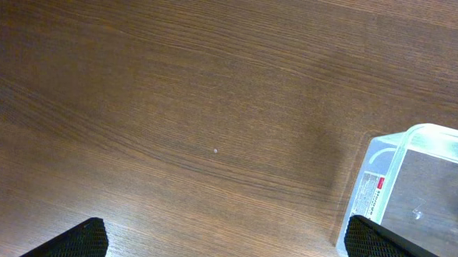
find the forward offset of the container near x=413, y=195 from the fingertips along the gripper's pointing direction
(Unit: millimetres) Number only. 191
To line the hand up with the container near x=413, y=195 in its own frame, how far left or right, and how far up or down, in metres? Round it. right 0.24 / down 0.13
